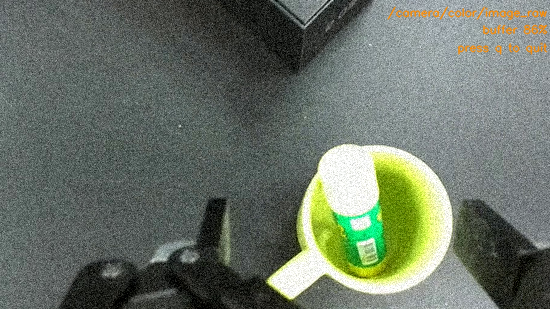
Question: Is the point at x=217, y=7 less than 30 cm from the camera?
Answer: no

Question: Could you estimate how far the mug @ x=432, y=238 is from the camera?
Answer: Somewhere near 25.9 cm.

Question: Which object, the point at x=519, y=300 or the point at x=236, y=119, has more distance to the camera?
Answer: That would be the point at x=236, y=119.

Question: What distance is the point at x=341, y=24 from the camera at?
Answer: I'd say 37.9 cm.

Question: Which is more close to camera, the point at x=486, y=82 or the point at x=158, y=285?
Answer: The point at x=158, y=285 sits closer.

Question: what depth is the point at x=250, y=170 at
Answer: The depth is 36.0 cm.

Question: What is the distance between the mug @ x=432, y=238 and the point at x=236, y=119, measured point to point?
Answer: ~18.3 cm

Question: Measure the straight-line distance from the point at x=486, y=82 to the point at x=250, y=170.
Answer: Straight line: 20.9 cm.

